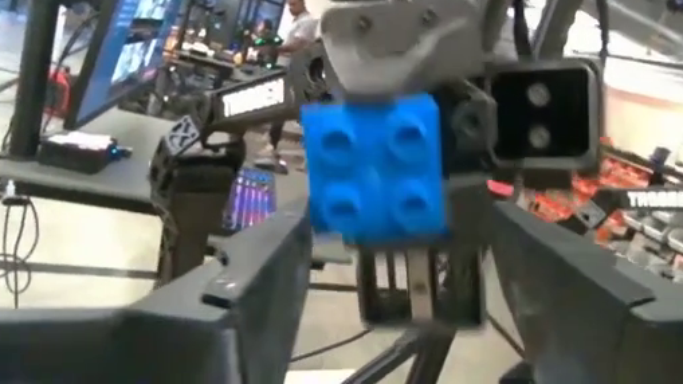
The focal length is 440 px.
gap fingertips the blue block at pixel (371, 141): 1 in
